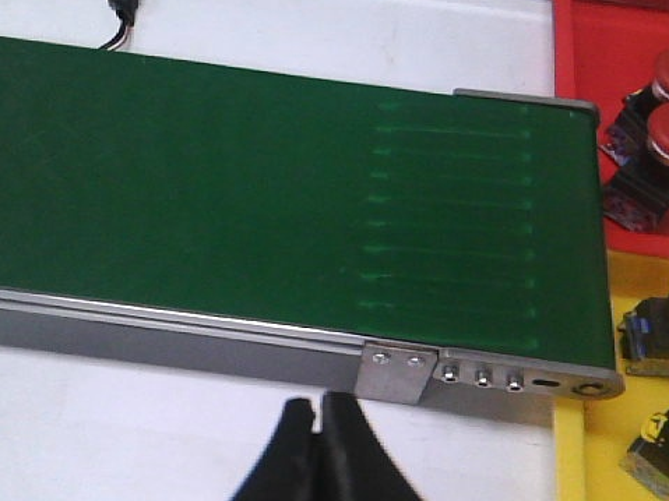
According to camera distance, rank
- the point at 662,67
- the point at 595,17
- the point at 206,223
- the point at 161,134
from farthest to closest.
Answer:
1. the point at 595,17
2. the point at 662,67
3. the point at 161,134
4. the point at 206,223

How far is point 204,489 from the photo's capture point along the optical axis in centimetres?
33.4

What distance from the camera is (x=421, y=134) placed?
36.3cm

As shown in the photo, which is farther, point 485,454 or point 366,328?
point 485,454

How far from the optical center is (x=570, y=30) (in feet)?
1.52

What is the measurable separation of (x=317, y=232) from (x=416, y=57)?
21.5cm

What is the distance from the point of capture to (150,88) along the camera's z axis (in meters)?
0.37

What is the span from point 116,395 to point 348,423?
286 mm

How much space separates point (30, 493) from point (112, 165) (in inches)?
6.46

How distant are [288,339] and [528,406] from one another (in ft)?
0.46

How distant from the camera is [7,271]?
0.31 m

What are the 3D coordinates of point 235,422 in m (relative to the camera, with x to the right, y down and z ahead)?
(-0.051, 0.089, 0.353)

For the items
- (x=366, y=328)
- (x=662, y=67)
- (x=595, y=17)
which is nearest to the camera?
(x=366, y=328)

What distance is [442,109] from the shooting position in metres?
0.37

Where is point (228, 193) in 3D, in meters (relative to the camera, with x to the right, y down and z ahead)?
(-0.052, -0.028, 0.338)

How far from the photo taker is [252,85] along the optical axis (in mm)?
374

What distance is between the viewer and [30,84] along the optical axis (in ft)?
1.20

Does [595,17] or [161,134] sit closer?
[161,134]

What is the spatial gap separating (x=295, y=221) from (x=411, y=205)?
58 mm

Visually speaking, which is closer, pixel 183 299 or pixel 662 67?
pixel 183 299

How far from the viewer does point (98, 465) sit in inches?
13.29

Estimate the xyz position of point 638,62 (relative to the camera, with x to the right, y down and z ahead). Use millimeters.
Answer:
(214, -132, 494)

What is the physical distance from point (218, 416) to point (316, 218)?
0.12m
